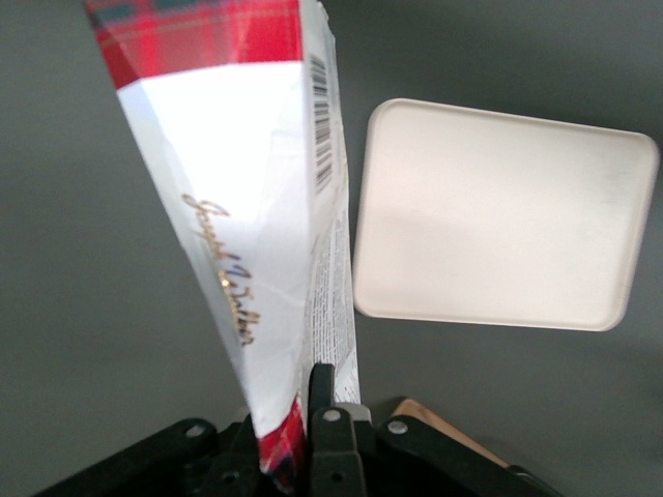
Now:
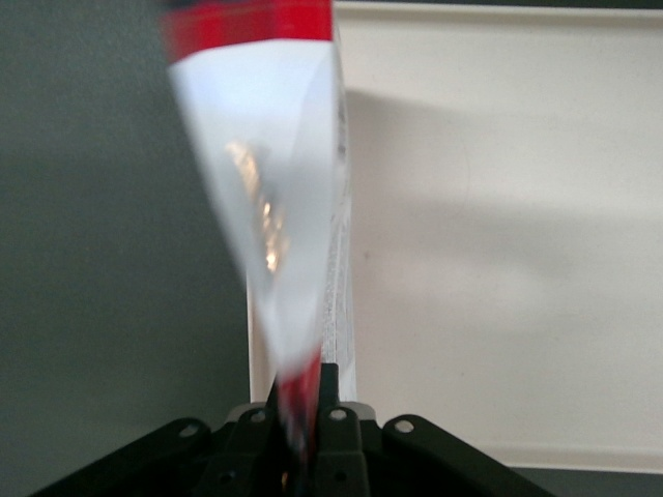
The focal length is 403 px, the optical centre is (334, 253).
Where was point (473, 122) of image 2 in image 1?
[466, 154]
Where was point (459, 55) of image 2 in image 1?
[462, 126]
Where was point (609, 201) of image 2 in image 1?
[521, 194]
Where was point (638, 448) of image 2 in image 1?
[537, 319]
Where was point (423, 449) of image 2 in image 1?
on the gripper
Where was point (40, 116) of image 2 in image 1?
hidden
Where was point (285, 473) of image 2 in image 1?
on the gripper
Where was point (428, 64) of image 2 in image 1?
[449, 128]
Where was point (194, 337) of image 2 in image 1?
hidden
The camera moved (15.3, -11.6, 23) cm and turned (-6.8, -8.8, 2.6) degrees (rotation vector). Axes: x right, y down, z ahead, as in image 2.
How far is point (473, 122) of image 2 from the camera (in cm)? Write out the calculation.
Same point in image 1: (466, 154)
Lens distortion: small
Without the rotation = (466, 154) rotated by (6.8, 8.8, -2.6) degrees = (539, 85)
Parallax in x = 539 - 473 = 66 px
Pixels from centre = 539 - 334 = 205 px
Depth = (focal length · move right - pixels from centre · move ahead) / parallax = (403 · 15.3 - 205 · 23) / 66 = (6165.9 - 4715) / 66 = 1450.9 / 66 = 22.0 cm
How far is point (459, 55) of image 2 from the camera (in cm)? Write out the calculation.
Same point in image 1: (462, 126)
Lens distortion: small
Without the rotation = (462, 126) rotated by (6.8, 8.8, -2.6) degrees = (535, 53)
Parallax in x = 535 - 459 = 76 px
Pixels from centre = 535 - 334 = 201 px
Depth = (focal length · move right - pixels from centre · move ahead) / parallax = (403 · 15.3 - 201 · 23) / 76 = (6165.9 - 4623) / 76 = 1542.9 / 76 = 20.3 cm
